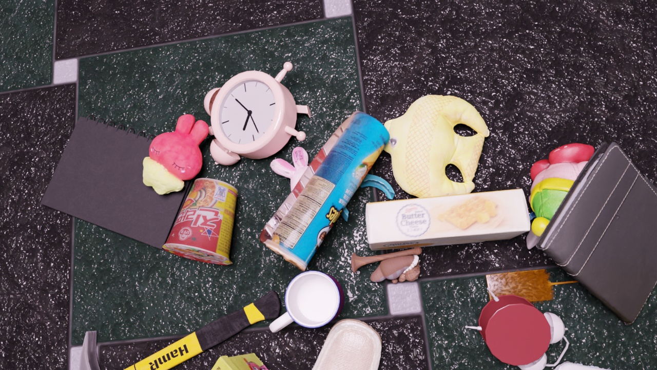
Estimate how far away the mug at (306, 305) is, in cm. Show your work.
Endpoints: (270, 330), (337, 281)
Actual size ≈ 11.7 cm
Apparent size = √((337 - 270)² + (330 - 281)²) = 83 px
Focal length ≈ 470 px
Distance from the camera = focal length · actual size / apparent size = 470 · 11.7 / 83 = 66.3 cm
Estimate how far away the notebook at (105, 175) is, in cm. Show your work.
Endpoints: (60, 158), (181, 204)
Actual size ≈ 21.4 cm
Apparent size = √((181 - 60)² + (204 - 158)²) = 129 px
Distance from the camera = focal length · actual size / apparent size = 470 · 21.4 / 129 = 78.0 cm
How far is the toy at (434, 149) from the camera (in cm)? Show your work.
Endpoints: (386, 128), (488, 128)
Actual size ≈ 15.2 cm
Apparent size = 488 - 386 = 102 px
Distance from the camera = focal length · actual size / apparent size = 470 · 15.2 / 102 = 70.0 cm
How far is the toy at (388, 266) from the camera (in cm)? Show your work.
Endpoints: (351, 269), (419, 263)
Actual size ≈ 9.8 cm
Apparent size = √((419 - 351)² + (269 - 263)²) = 68 px
Distance from the camera = focal length · actual size / apparent size = 470 · 9.8 / 68 = 67.7 cm
